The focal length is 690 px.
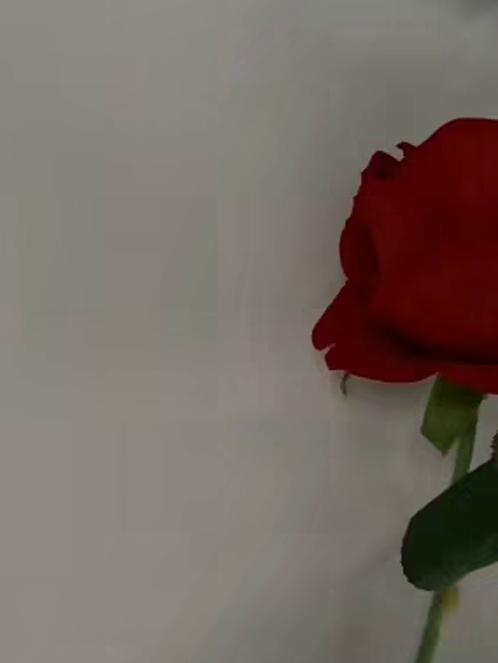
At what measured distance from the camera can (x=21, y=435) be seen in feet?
0.66

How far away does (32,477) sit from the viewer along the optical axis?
20.1cm

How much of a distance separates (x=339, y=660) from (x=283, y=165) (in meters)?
0.16

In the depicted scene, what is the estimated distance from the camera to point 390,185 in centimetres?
18.9

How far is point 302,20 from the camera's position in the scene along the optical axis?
237 mm

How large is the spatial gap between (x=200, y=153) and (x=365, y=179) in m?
0.06

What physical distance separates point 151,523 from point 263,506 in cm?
3.6

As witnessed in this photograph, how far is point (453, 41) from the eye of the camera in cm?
25.0

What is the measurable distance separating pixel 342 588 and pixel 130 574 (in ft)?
0.23

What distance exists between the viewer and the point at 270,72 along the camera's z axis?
0.23 metres

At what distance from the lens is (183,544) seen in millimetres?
209

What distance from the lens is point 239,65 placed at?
0.23 m

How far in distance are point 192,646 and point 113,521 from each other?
47 millimetres

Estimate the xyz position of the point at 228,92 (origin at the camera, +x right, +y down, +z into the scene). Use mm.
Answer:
(-6, -74, 228)

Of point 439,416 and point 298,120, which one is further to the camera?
point 298,120

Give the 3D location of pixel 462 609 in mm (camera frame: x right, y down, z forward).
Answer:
(75, 98, 229)

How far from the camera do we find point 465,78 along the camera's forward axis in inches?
9.84

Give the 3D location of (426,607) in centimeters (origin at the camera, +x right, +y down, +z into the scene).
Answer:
(6.2, 9.6, 22.6)

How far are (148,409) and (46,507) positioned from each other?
4.1 centimetres
